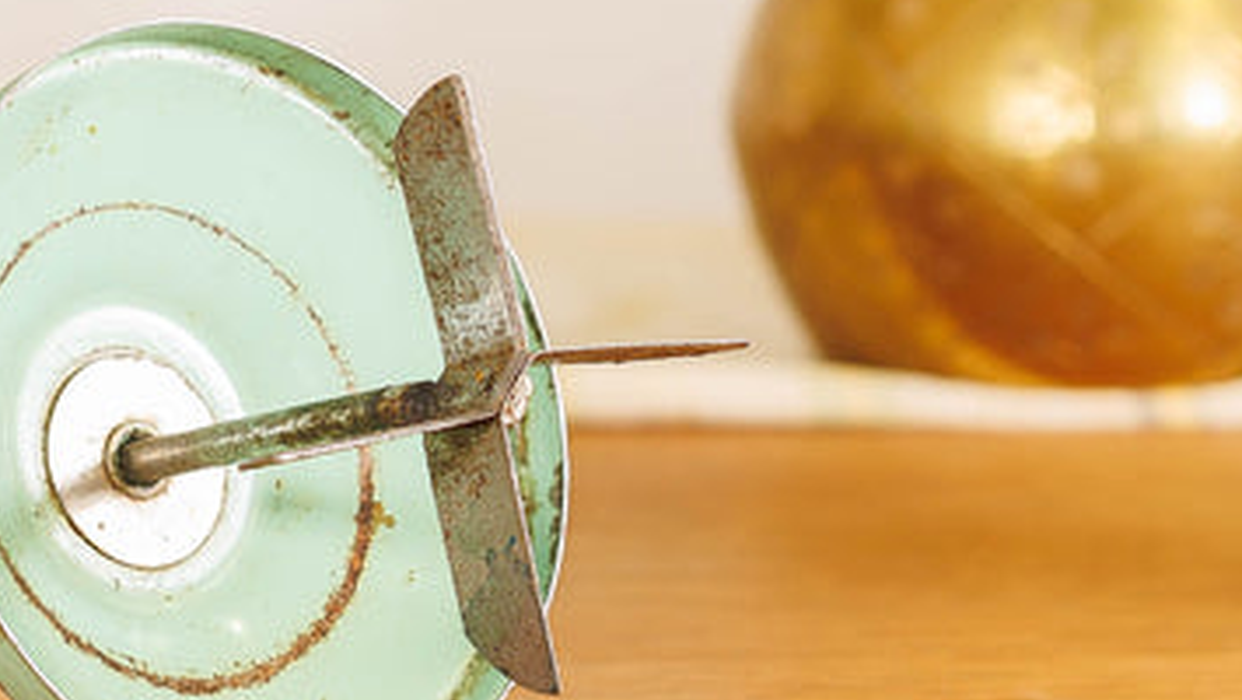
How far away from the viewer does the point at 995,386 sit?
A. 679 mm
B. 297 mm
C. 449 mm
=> A
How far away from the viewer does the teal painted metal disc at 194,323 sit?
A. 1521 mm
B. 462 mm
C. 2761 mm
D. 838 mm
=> B
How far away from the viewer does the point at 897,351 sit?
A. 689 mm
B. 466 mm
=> A
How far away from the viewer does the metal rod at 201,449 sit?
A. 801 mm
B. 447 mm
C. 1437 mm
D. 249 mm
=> B
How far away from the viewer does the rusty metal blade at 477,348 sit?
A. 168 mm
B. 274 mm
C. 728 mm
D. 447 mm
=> D
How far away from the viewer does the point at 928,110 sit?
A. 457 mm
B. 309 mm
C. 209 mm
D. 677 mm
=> D
